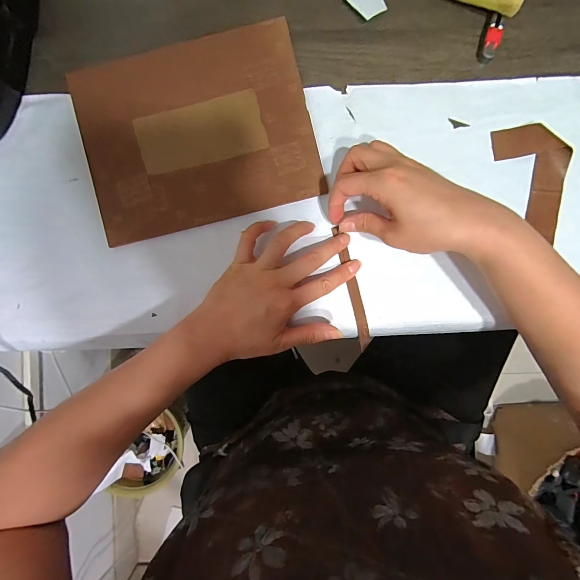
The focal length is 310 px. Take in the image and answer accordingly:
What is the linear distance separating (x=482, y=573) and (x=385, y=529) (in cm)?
5.5

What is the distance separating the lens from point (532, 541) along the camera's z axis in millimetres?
190

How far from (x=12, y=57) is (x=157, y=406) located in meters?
0.38

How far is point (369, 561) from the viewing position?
0.637ft

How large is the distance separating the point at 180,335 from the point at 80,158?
21.8 centimetres

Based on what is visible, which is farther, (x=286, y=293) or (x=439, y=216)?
(x=286, y=293)

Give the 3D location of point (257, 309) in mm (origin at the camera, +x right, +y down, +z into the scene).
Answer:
(-31, 18, 293)

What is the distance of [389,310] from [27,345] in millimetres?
390

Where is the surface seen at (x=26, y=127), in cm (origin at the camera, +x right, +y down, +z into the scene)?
(-27.7, -17.1, 33.0)

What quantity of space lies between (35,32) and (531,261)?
514mm

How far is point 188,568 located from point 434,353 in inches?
14.88

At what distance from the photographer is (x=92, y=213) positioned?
323mm

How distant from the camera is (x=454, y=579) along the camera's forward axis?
183 millimetres

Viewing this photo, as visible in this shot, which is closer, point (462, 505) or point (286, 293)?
point (462, 505)

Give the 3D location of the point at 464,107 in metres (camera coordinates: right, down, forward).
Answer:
(0.182, -0.190, 0.327)

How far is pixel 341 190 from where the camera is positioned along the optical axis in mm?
283

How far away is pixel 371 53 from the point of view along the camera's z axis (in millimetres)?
324

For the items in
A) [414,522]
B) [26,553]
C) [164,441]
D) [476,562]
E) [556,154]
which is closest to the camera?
[476,562]

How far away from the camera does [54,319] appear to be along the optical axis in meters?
0.33

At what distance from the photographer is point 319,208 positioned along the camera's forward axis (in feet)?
1.09

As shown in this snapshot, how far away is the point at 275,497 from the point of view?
235 mm

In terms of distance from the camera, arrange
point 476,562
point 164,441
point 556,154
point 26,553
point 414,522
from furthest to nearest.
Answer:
1. point 164,441
2. point 556,154
3. point 26,553
4. point 414,522
5. point 476,562

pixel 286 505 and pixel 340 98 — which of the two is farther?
pixel 340 98
